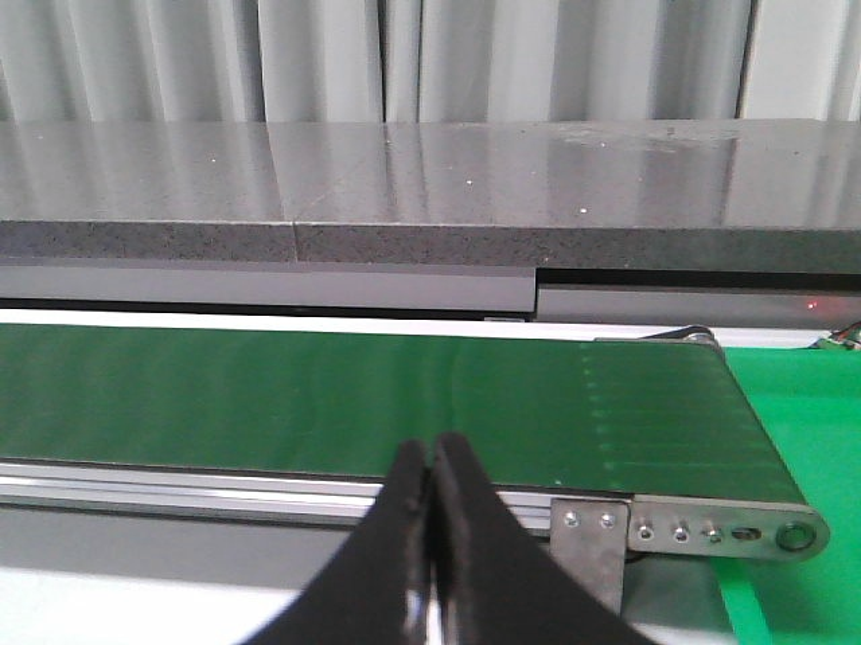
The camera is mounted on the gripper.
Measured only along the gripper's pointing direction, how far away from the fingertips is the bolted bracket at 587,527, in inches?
5.7 in

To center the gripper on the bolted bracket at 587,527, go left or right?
Right

